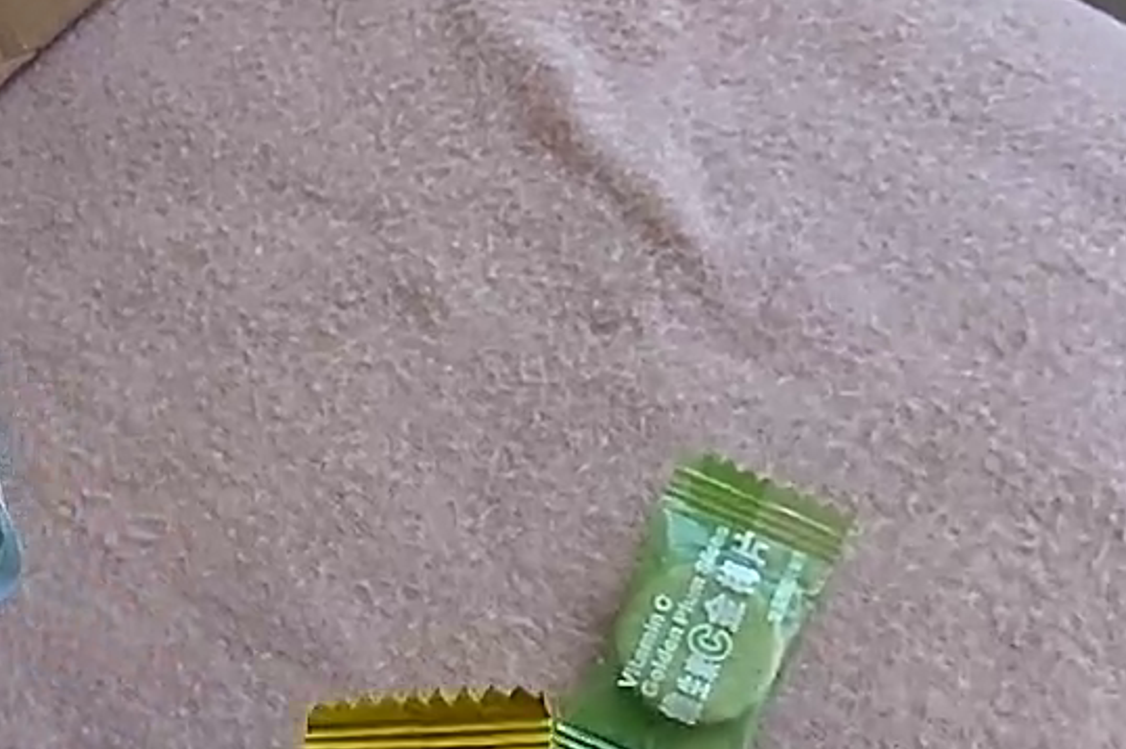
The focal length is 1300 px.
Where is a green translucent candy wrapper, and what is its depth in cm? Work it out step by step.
Position in the image: (662, 716)
Opposite edges: (620, 613), (778, 679)
Apparent size = sqrt((778 - 620)^2 + (679 - 613)^2) = 171 px
Physical size: about 2.2 cm
Depth = focal length * physical size / apparent size = 1300 * 2.2 / 171 = 16.7 cm
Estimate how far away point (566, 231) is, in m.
0.20
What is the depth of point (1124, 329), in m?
0.17
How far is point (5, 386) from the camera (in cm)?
20.5
